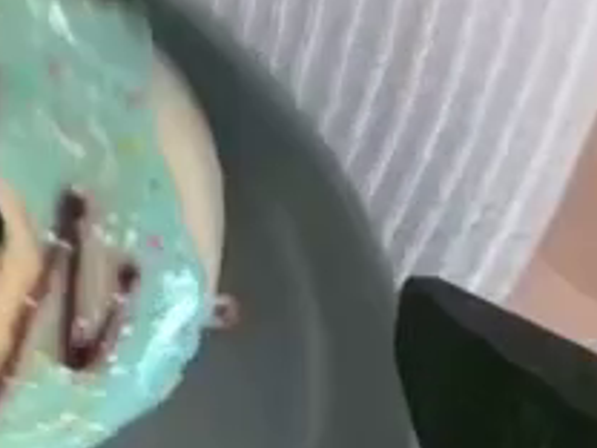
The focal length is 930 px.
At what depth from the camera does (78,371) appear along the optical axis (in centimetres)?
13.8

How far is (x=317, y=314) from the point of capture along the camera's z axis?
0.162m

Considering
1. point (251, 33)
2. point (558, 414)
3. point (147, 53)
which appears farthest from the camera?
point (251, 33)

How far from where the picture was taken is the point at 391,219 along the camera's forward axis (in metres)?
0.165

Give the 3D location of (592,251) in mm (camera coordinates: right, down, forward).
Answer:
(50, 4, 175)

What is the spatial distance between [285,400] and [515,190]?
0.054m

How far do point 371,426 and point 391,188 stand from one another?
0.141 ft

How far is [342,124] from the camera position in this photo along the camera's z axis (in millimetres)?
162

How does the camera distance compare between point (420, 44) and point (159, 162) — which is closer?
point (159, 162)

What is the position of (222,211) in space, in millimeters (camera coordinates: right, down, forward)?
(-12, -2, 144)

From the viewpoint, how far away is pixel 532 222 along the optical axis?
0.554 feet

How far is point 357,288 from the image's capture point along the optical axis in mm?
162

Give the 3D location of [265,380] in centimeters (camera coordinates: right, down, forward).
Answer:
(-0.7, 2.8, 16.9)

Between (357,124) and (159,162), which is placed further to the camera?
(357,124)

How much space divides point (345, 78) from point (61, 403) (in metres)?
0.070

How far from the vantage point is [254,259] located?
157 millimetres

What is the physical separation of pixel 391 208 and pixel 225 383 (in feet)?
0.139

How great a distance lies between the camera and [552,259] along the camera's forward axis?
0.175 m

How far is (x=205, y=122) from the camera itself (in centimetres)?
14.4

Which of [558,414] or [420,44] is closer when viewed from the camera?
[558,414]

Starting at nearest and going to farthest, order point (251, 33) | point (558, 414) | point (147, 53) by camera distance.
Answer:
point (558, 414) < point (147, 53) < point (251, 33)

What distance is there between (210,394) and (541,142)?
71 millimetres

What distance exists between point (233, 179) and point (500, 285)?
55 millimetres
